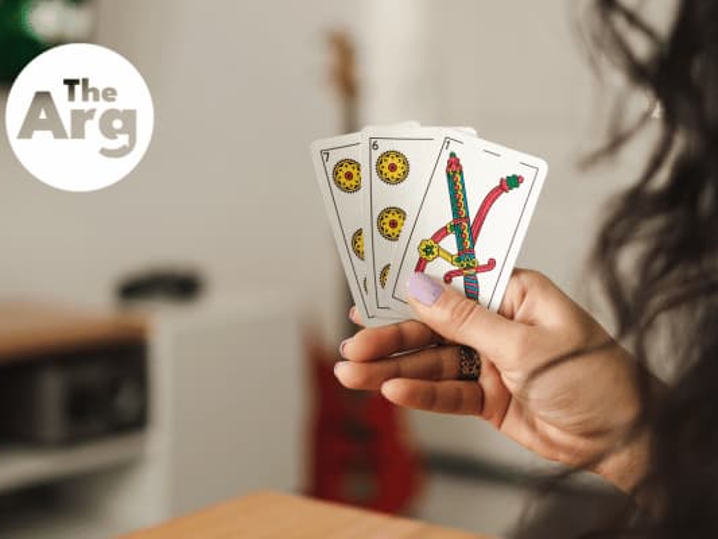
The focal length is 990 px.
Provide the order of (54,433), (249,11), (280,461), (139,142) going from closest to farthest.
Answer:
(139,142), (54,433), (280,461), (249,11)

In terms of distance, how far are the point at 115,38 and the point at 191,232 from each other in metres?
0.62

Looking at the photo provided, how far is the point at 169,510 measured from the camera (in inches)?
93.9

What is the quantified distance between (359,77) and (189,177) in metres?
0.86

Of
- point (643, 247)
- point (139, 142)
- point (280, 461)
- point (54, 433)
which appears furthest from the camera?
point (280, 461)

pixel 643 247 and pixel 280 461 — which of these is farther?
pixel 280 461

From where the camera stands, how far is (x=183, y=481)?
242 centimetres

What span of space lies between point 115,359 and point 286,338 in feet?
1.65

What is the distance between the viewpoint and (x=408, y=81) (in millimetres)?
3547

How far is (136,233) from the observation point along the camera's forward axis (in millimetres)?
2880

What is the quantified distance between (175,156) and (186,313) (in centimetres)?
70

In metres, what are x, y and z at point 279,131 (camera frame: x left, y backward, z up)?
(0.26, -3.32, 0.46)

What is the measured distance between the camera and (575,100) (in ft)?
10.6

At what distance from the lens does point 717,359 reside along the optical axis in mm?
544

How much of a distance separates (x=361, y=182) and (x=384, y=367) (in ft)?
0.60

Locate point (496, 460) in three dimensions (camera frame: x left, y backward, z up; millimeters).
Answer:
(-469, -3391, -651)

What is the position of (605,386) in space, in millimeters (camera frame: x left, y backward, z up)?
(-224, -900, -106)

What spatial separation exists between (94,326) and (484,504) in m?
1.52

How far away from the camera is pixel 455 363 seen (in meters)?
1.01

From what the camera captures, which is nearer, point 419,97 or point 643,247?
point 643,247

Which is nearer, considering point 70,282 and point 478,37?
point 70,282

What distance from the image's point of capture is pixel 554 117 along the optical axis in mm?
3263

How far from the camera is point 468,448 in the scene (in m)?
3.45
